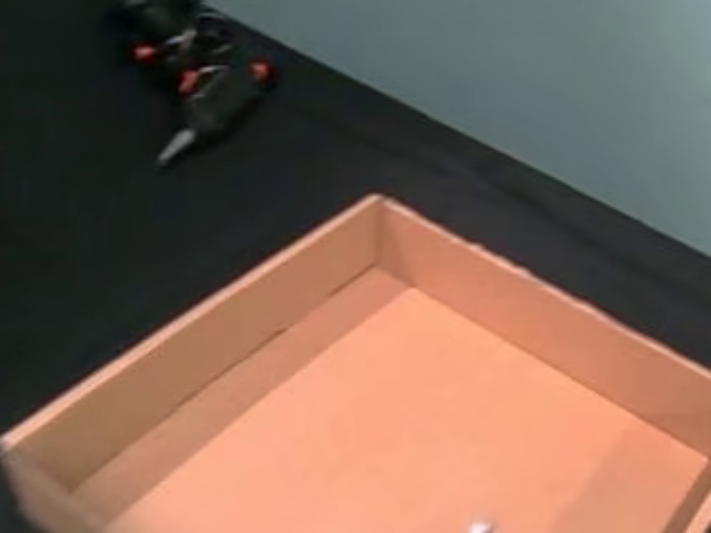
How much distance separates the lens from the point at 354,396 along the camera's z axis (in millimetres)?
371

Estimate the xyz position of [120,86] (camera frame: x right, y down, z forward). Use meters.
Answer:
(-0.141, -0.108, 0.556)

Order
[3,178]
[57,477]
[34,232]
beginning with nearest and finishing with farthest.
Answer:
[57,477] → [34,232] → [3,178]

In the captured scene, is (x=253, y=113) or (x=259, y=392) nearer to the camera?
(x=259, y=392)

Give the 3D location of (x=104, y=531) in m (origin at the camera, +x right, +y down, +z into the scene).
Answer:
(-0.077, 0.082, 0.273)

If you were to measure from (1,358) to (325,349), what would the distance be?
0.135 m

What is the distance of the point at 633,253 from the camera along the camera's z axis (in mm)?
462

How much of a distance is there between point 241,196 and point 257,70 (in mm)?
109

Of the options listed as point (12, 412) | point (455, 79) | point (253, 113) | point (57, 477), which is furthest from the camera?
point (455, 79)

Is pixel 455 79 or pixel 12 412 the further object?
pixel 455 79

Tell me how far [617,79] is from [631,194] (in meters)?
0.107

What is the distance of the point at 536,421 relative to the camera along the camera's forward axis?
36.8 cm

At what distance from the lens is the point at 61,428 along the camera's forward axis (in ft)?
1.020

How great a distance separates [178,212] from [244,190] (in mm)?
39

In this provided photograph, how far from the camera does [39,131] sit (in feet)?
1.677

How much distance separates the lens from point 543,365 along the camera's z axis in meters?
0.393

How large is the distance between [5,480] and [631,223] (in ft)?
1.099

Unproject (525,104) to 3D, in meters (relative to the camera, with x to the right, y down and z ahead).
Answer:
(0.161, -0.152, 0.838)

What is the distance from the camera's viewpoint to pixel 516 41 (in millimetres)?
814

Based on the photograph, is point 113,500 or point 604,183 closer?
point 113,500

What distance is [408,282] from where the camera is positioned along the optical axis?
1.407 feet

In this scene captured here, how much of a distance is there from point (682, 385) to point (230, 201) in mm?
247

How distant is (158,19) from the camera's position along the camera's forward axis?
1.786 feet
